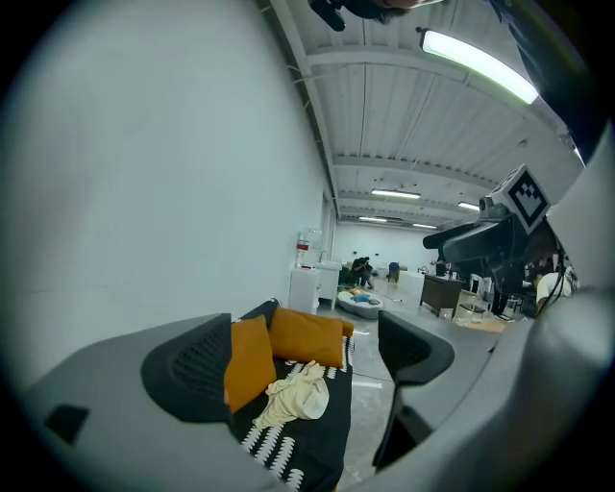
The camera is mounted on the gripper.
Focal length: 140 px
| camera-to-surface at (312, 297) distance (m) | 1.54 |
